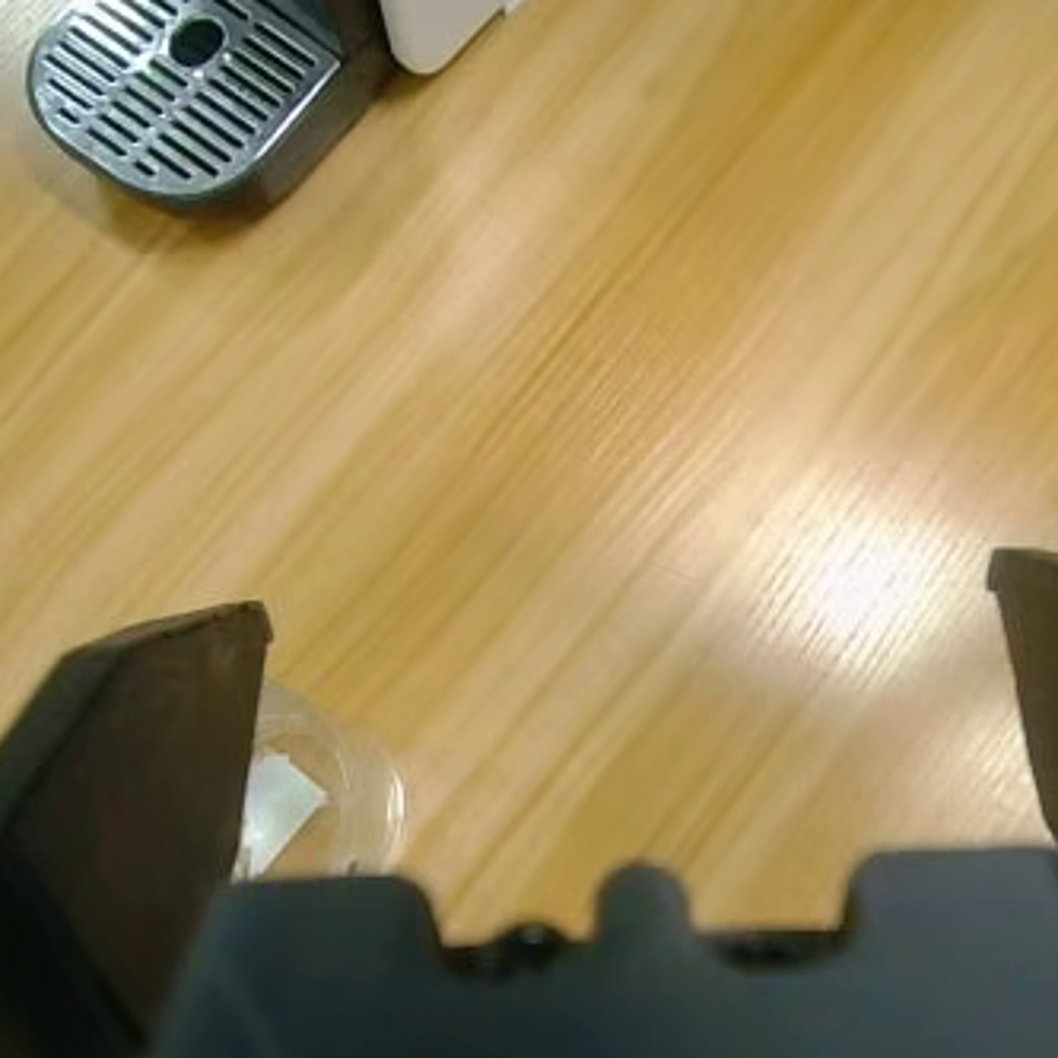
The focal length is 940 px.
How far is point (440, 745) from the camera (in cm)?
30.3
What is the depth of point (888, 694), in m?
0.313
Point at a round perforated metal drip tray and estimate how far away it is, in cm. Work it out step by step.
Pixel: (166, 81)
Opposite edges: (75, 1), (266, 154)
Apparent size = sqrt((266 - 75)^2 + (154 - 1)^2) = 245 px
Physical size ≈ 8.2 cm
Distance = focal length * physical size / apparent size = 940 * 8.2 / 245 = 31.5 cm
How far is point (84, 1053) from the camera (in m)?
0.086
